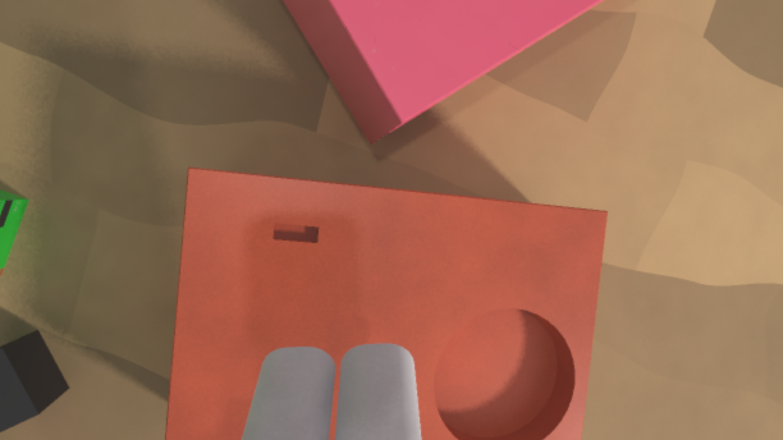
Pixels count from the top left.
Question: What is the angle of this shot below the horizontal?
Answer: Approximately 80 deg.

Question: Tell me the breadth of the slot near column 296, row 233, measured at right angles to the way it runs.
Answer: Approximately 0.2in.

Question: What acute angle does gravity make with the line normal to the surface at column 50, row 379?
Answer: Approximately 90 deg.

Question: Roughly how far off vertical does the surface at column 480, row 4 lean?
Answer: Approximately 90 deg.

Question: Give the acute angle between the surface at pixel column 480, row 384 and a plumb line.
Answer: Approximately 90 deg.

